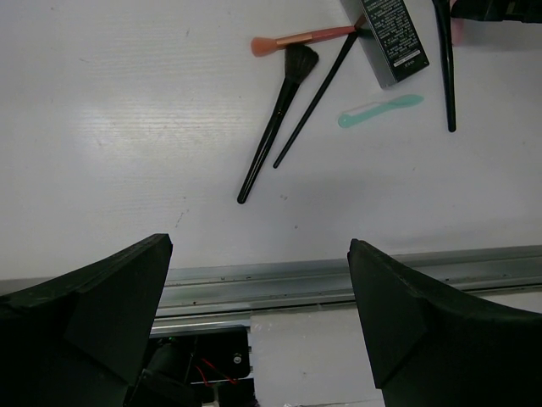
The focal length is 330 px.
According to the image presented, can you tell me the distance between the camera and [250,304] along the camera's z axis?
1.449 feet

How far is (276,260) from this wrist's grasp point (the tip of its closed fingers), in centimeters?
27.5

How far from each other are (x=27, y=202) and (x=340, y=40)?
15.98 inches

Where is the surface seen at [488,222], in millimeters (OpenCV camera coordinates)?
(284, 21, 431)

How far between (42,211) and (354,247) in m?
0.390

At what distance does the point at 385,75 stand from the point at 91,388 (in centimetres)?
37.5

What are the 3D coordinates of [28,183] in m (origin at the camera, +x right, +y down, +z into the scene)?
(-0.279, -0.027, 0.379)

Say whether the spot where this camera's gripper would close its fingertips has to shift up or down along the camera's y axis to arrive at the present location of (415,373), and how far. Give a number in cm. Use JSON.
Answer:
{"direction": "down", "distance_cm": 2.4}

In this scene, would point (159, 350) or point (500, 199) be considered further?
point (500, 199)

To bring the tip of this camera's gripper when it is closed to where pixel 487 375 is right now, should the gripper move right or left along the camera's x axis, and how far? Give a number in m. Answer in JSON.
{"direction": "right", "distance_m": 0.044}

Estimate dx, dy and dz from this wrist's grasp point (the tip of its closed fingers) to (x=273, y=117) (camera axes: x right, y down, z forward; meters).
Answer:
(0.008, -0.118, 0.228)

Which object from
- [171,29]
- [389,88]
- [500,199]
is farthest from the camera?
[500,199]

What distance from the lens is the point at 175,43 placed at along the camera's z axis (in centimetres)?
36.2

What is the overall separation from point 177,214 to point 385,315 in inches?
13.09

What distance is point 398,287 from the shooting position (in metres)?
0.091

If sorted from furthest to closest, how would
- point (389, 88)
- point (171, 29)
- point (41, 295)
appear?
point (389, 88), point (171, 29), point (41, 295)

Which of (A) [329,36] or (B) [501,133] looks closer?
(A) [329,36]

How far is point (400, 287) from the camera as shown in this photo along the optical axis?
3.51 inches

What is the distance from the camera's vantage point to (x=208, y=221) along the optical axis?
0.403m

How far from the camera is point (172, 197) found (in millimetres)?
394

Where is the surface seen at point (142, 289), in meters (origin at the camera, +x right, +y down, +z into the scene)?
(-0.046, 0.030, 0.120)

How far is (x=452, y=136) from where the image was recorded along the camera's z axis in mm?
405

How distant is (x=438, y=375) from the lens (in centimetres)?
7.0

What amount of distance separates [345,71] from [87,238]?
0.362 m

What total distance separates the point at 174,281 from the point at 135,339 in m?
0.315

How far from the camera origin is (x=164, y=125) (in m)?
0.377
